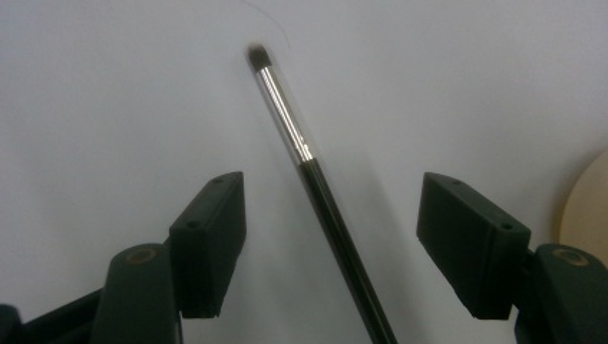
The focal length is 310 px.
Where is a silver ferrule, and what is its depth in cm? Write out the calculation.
Position in the image: (277, 99)
Opposite edges: (264, 68), (305, 161)
Size in pixels = sqrt((305 - 264)^2 + (161 - 68)^2) = 102 px
Real size: about 4.2 cm
Distance from the camera = focal length * real size / size in pixels = 310 * 4.2 / 102 = 12.8 cm
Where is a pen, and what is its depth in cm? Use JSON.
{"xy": [313, 178], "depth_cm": 12.3}
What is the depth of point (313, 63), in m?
0.129
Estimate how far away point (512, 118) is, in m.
0.133
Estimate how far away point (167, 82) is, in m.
0.124
